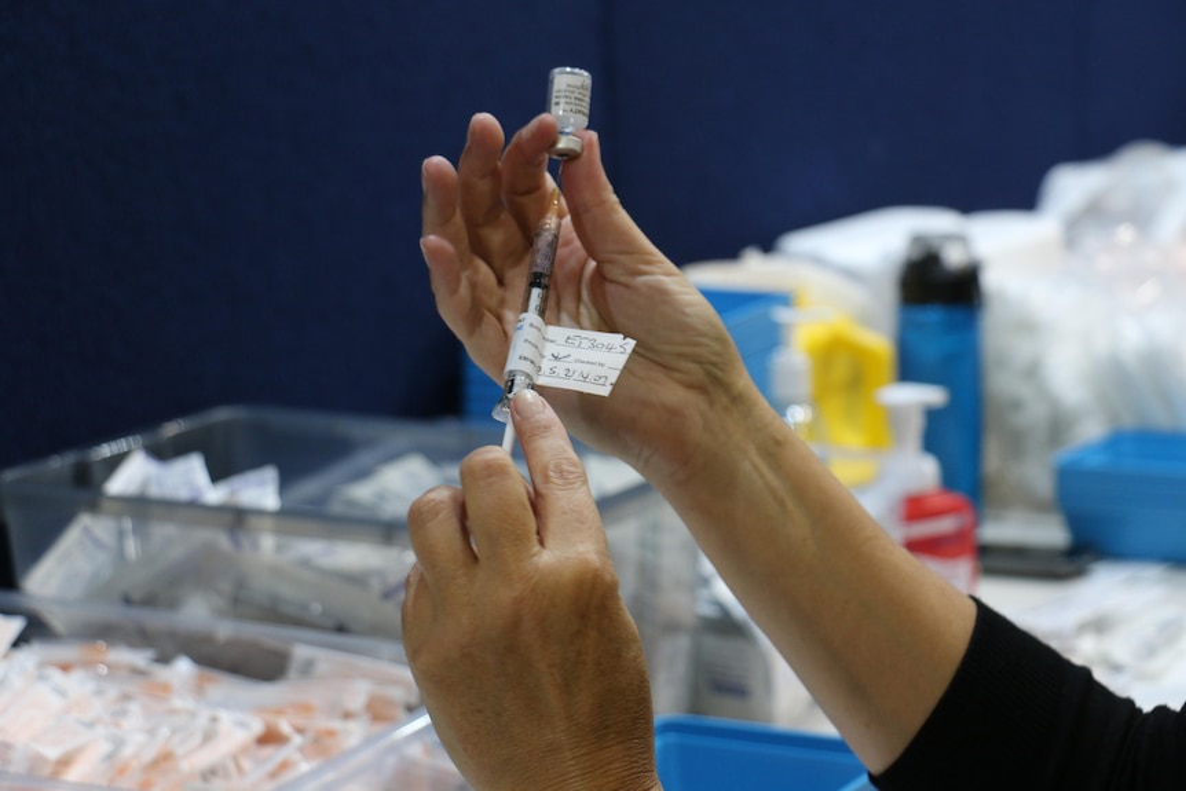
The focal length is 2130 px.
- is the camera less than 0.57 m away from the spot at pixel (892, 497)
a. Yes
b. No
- b. No
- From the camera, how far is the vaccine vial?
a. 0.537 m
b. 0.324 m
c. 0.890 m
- c. 0.890 m
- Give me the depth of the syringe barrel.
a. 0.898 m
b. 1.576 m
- a. 0.898 m
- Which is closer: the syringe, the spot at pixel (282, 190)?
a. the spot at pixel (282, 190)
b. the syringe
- b. the syringe
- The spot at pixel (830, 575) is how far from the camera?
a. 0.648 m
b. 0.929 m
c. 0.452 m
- b. 0.929 m
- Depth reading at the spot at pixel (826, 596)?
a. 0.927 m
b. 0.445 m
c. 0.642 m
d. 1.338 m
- a. 0.927 m
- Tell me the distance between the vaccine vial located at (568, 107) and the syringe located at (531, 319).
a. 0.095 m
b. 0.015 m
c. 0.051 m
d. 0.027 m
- a. 0.095 m
